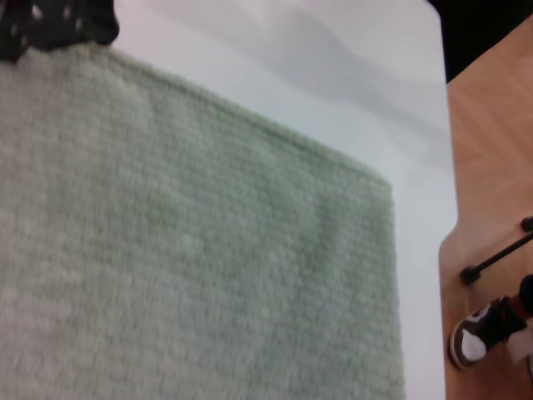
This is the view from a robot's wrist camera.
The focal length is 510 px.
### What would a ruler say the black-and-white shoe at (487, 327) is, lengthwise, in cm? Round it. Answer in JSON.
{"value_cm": 21}

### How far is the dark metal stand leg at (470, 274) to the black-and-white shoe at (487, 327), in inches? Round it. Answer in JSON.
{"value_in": 7}

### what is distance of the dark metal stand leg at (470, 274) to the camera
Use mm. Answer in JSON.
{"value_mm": 1512}

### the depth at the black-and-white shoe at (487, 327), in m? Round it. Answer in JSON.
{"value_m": 1.39}

